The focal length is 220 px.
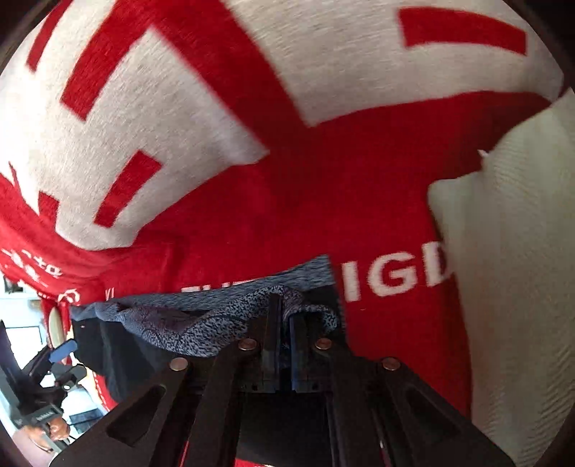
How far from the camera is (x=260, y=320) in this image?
0.103 meters

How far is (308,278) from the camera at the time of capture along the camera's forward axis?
14.2 centimetres

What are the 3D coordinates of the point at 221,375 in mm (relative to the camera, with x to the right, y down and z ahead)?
(-22, 46, 65)

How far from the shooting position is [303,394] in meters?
0.066

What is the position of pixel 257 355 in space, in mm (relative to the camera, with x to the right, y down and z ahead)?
(-11, 44, 80)

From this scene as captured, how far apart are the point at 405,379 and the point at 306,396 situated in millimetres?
37

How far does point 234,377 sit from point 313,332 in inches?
1.68

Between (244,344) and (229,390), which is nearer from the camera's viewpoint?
(229,390)

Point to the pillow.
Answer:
(510, 252)

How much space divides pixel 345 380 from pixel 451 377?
102 mm

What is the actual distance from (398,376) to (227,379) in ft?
0.201

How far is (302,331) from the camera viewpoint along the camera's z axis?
93 mm

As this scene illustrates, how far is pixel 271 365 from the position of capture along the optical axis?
74mm

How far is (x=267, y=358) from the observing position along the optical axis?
0.077 meters

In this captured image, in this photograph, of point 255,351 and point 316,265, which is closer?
point 255,351

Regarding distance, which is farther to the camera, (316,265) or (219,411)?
(316,265)

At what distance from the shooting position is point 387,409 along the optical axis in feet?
0.173

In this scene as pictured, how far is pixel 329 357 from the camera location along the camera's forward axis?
0.076m
